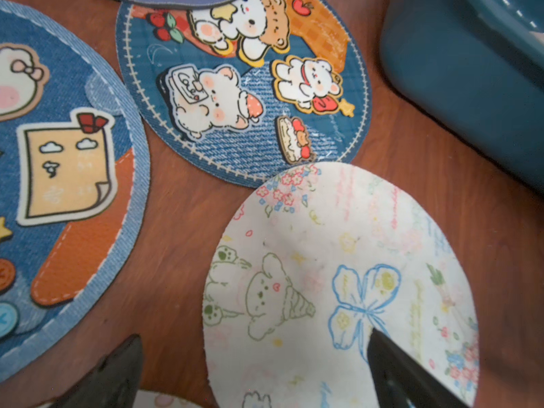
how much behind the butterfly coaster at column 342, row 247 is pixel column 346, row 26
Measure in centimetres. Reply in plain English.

Roughly 5.8 cm.

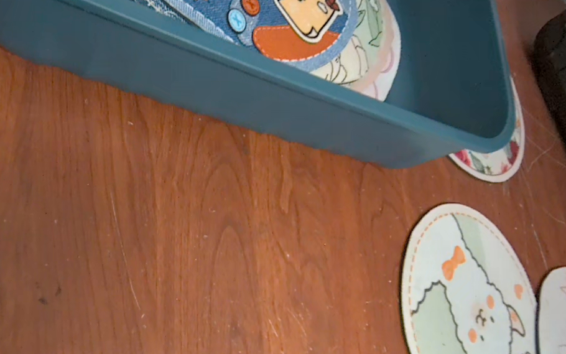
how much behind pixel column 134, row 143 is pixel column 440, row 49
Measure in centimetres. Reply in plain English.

Roughly 16.5 cm.

